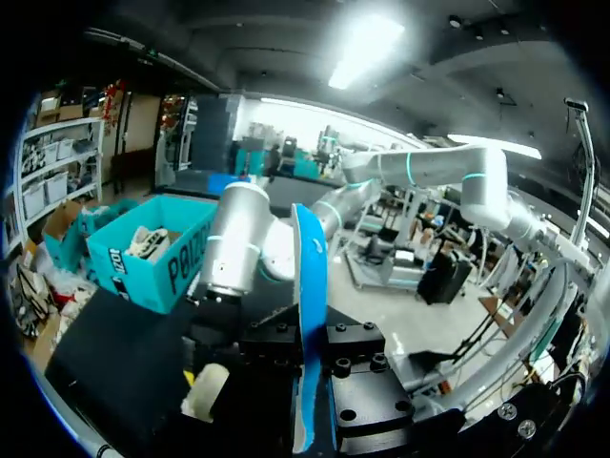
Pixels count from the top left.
For pixel (220, 132) and pixel (363, 274), which is farther from the camera?
pixel (363, 274)

How far back from the lens is pixel (173, 142), in centimetres? No need to be exact.
296 cm

Farther one, pixel (347, 115) or pixel (442, 181)?
pixel (347, 115)

Where along the depth axis is pixel (271, 108), counting from the camera, in centimetres? No need to be exact.
383 cm

